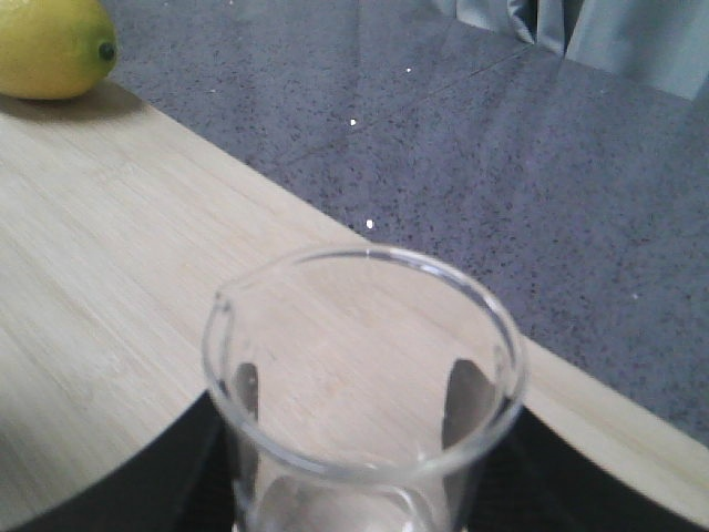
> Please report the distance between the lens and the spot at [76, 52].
It's roughly 24.6 centimeters from the lens.
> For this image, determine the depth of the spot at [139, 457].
Around 7.9 centimeters.
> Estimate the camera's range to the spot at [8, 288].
It's roughly 18.0 centimeters from the lens.
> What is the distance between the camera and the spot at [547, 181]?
It's about 29.9 centimeters away.
